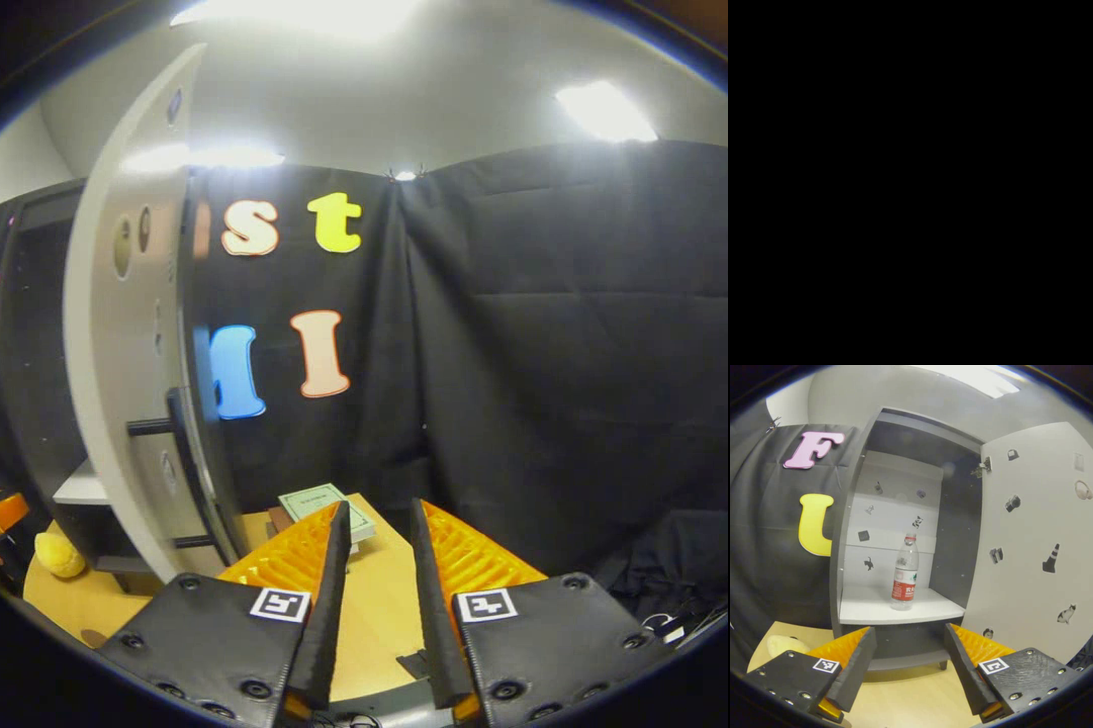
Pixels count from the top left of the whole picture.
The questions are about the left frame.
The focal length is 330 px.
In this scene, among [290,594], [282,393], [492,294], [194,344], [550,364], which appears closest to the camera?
[290,594]

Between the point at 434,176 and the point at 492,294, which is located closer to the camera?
the point at 492,294

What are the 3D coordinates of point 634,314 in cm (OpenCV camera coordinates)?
(67.2, -14.9, 59.3)

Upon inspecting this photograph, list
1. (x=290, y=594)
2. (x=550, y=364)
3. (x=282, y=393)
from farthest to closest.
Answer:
(x=282, y=393), (x=550, y=364), (x=290, y=594)

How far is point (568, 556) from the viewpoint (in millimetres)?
704

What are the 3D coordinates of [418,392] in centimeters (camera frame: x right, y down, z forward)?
(18.8, 11.4, 111.3)

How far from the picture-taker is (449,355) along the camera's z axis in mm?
990

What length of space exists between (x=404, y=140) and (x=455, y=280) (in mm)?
844

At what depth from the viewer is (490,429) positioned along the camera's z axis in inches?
35.57

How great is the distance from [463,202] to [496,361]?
613mm

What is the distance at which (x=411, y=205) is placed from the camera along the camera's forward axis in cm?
108.9

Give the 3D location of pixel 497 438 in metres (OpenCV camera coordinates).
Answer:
(0.399, 0.252, 0.886)

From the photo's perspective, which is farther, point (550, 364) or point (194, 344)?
point (550, 364)

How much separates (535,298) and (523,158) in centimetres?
56.1

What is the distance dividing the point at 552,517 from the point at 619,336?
62.7 cm

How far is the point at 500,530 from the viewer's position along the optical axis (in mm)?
865

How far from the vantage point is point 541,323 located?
2.560 feet

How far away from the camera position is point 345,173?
1.076 metres

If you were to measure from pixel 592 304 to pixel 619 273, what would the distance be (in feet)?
0.424

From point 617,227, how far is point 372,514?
1.192 metres

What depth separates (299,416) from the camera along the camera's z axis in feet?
3.384

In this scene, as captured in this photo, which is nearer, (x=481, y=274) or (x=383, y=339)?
(x=481, y=274)

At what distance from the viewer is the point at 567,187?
674 mm
